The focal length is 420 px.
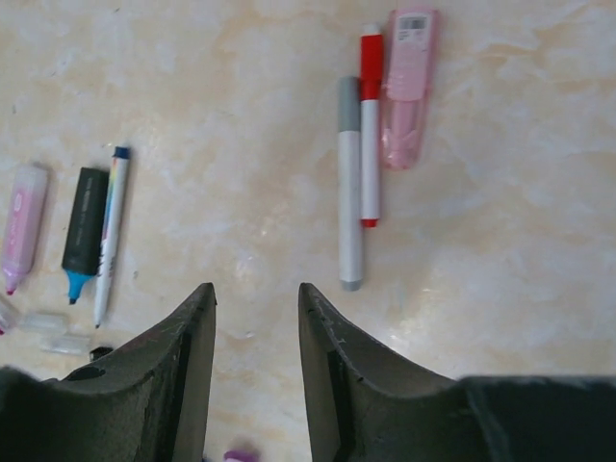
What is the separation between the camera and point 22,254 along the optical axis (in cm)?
29.0

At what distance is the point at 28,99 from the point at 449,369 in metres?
0.34

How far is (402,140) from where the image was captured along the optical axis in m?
0.23

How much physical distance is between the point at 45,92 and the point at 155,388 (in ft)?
1.00

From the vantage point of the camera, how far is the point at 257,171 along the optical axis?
261 millimetres

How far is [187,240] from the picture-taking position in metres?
0.28

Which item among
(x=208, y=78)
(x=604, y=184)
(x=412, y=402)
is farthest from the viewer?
(x=208, y=78)

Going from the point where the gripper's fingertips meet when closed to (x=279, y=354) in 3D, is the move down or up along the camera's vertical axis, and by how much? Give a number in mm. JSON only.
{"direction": "down", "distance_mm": 59}

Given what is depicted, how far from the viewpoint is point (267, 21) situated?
0.25 metres

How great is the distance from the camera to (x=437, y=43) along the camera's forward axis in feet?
0.77

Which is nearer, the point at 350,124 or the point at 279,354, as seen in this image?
the point at 350,124

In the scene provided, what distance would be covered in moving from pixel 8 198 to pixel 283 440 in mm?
273

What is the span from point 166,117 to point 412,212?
6.61 inches

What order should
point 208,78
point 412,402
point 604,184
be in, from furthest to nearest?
point 208,78 → point 604,184 → point 412,402

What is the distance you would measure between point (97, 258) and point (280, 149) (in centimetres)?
15.0

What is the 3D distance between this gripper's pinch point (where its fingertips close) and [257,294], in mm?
124

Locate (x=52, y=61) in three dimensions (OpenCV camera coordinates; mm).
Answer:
(-183, -122, 281)

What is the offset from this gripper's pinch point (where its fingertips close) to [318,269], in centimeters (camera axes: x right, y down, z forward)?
(2.4, 0.3, 11.3)

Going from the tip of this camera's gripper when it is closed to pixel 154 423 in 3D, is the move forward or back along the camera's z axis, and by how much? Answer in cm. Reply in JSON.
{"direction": "back", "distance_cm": 8.9}

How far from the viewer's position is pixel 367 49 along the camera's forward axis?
230mm

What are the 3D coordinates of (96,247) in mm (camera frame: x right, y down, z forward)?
(-148, 12, 278)

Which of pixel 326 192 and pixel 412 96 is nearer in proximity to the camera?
pixel 412 96

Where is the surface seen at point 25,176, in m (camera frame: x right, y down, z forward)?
(-0.205, -0.040, 0.282)

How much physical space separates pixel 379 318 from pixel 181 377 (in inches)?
7.55

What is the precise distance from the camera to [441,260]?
0.25 metres

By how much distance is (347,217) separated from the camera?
9.55 inches
